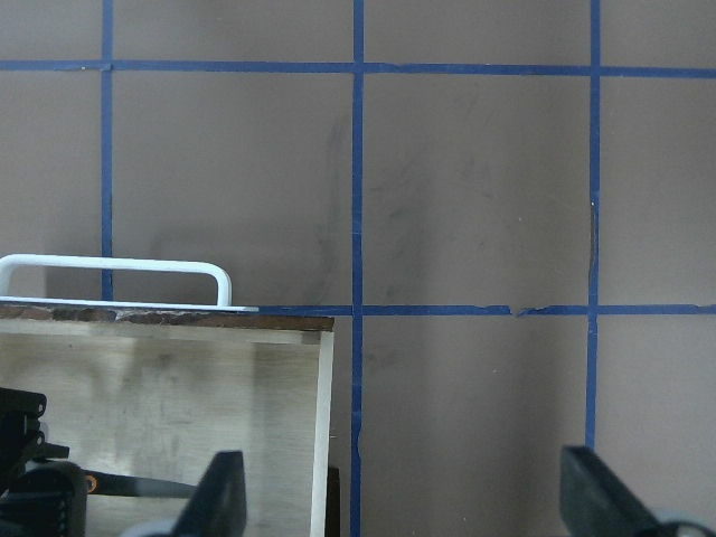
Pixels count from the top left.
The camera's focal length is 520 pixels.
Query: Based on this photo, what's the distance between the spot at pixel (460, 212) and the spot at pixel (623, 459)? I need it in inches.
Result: roughly 12.1 inches
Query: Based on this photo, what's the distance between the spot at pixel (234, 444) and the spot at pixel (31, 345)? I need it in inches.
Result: roughly 6.8 inches
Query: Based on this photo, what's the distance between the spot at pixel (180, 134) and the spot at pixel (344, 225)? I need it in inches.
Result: roughly 7.2 inches
